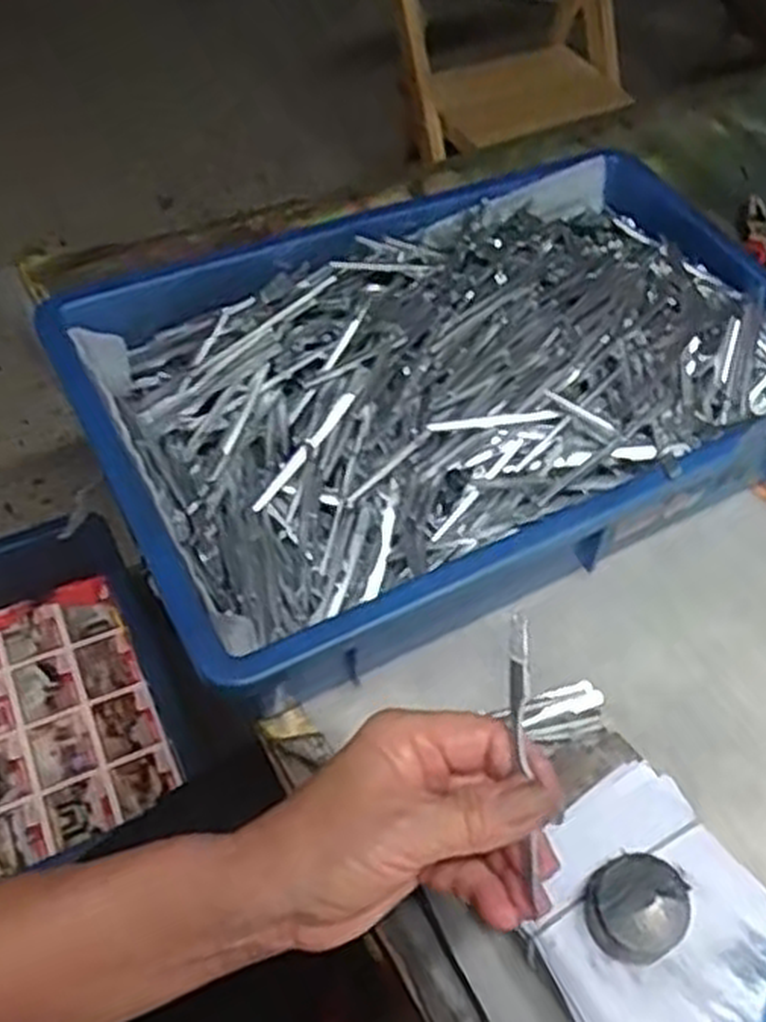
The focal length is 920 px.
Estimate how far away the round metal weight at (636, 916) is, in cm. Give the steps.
Opposite edges: (636, 852), (636, 965)
Physical size ≈ 4.6 cm
Size in pixels = 965 − 852 = 113 px
Distance from the camera = focal length × physical size / size in pixels = 920 × 4.6 / 113 = 37.5 cm
